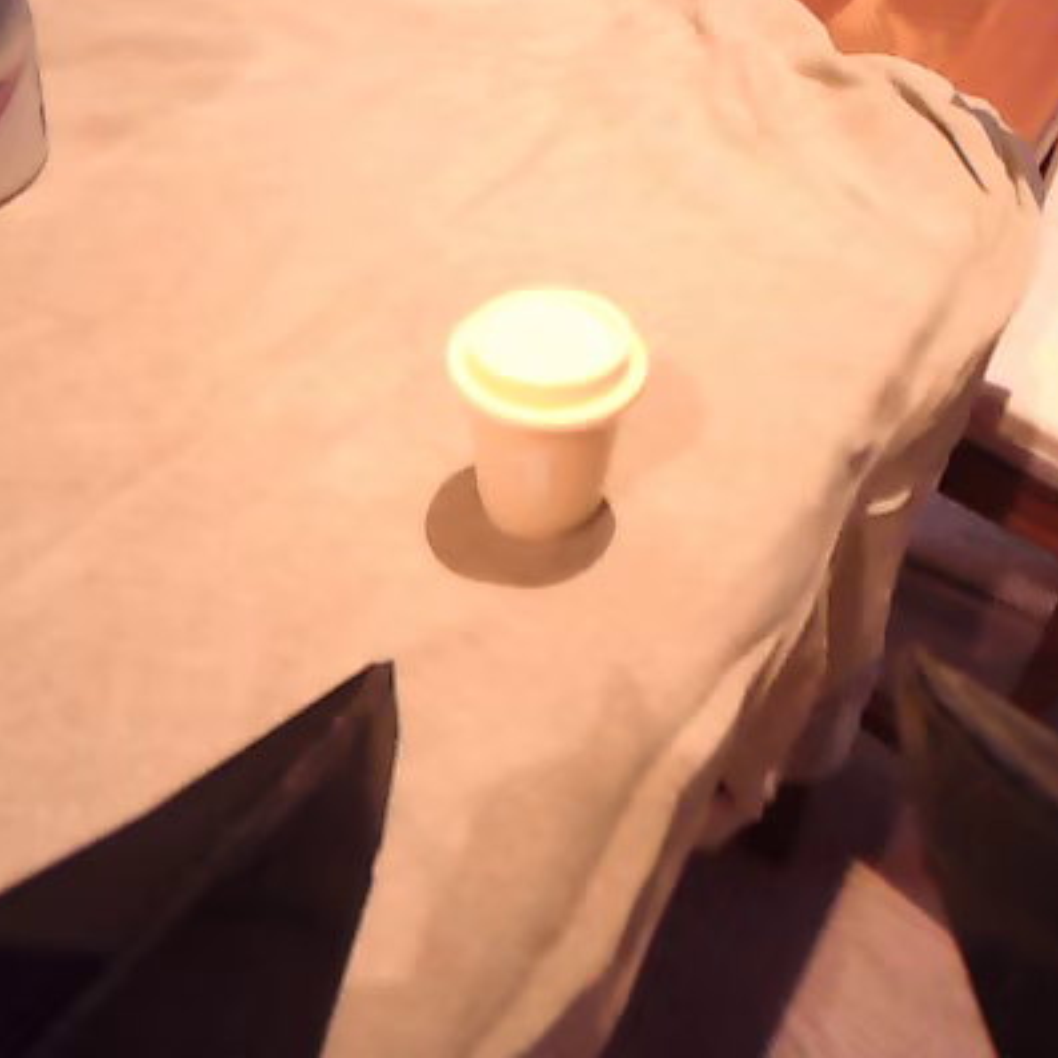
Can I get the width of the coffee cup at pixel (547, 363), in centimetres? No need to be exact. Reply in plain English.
A grasp on the coffee cup at pixel (547, 363) requires a jaw opening of about 3 centimetres.
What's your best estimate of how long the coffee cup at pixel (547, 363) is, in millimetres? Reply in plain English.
Along its longest axis, the coffee cup at pixel (547, 363) measures 46 millimetres.
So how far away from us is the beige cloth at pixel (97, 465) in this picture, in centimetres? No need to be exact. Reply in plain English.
The beige cloth at pixel (97, 465) lies at roughly 24 centimetres from the camera.
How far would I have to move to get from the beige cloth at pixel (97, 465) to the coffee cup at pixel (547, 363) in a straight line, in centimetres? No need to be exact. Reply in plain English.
The actual distance between the beige cloth at pixel (97, 465) and the coffee cup at pixel (547, 363) is close to 10 centimetres.
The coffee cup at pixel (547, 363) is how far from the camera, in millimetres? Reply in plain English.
In camera coordinates, the coffee cup at pixel (547, 363) has a depth of 211 millimetres.
